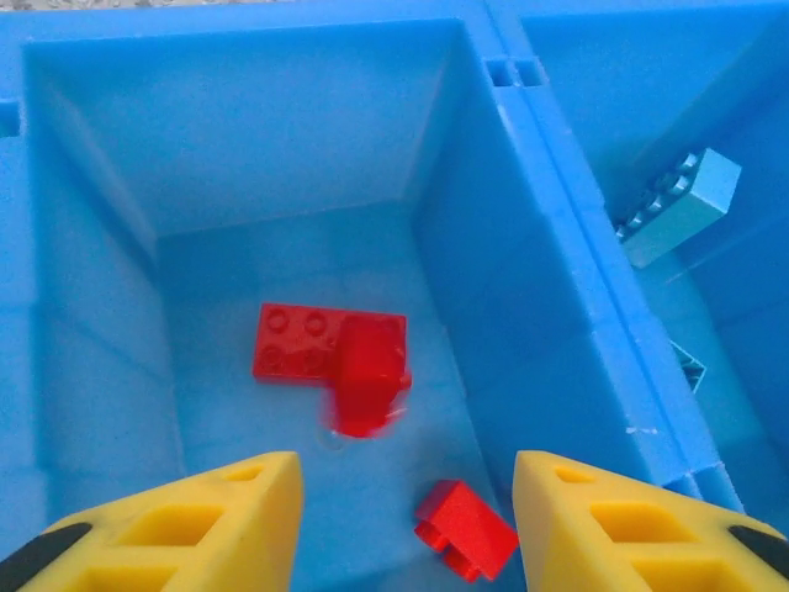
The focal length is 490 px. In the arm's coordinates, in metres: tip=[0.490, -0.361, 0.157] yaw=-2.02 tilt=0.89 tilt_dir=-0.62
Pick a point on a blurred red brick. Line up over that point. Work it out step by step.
Blurred red brick: at (365, 376)
Going straight down, the gripper lands at: (348, 497)
Gap right in the image ≈ 0.001 m
Gap up in the image ≈ 0.042 m
Image right, in the arm's axes = (cos(yaw), sin(yaw)) = (cos(-2.02), sin(-2.02)) = (-0.434, -0.901)
Image up, in the arm's axes = (-sin(yaw), cos(yaw)) = (0.901, -0.434)
Move = gap right * image right + gap up * image up = 0.001 * (-0.434, -0.901) + 0.042 * (0.901, -0.434) = (0.037, -0.019) m
New position = tip + move = (0.490, -0.361) + (0.037, -0.019) = (0.527, -0.380) m
Distance to move = sqrt(0.037^2 + (-0.019)^2) = 0.042 m
Lined up before moving (within 0.02 m)? 0.042 >= 0.02, so no
